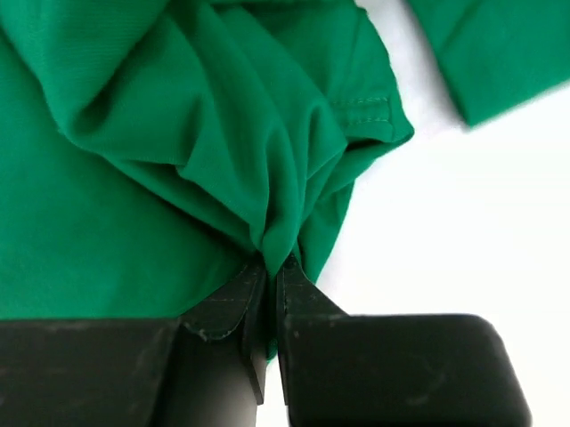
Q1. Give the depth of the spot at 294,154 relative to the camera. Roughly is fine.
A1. 11 centimeters.

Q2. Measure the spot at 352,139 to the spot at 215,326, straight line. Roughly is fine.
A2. 8 centimeters.

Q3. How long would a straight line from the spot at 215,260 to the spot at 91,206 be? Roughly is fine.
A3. 5 centimeters.

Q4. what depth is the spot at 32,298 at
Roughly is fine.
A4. 13 centimeters.

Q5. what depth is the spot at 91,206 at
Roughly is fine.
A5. 13 centimeters.

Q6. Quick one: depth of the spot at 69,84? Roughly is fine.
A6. 10 centimeters.

